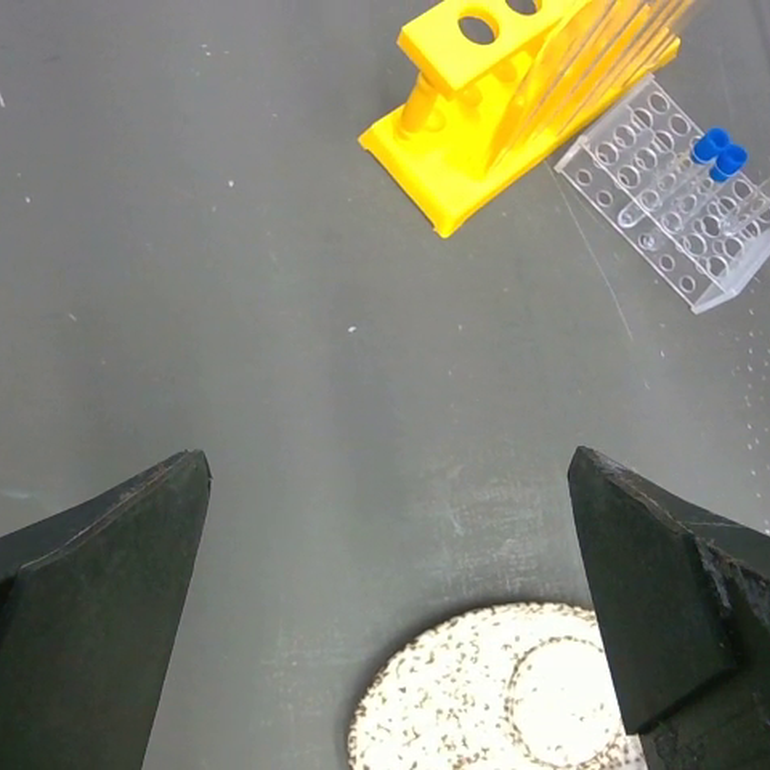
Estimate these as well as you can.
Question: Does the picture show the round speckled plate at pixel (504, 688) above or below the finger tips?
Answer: below

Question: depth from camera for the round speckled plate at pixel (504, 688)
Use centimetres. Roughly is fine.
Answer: 32

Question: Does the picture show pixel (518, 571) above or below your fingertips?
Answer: below

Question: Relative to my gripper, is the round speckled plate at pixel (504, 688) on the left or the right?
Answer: right

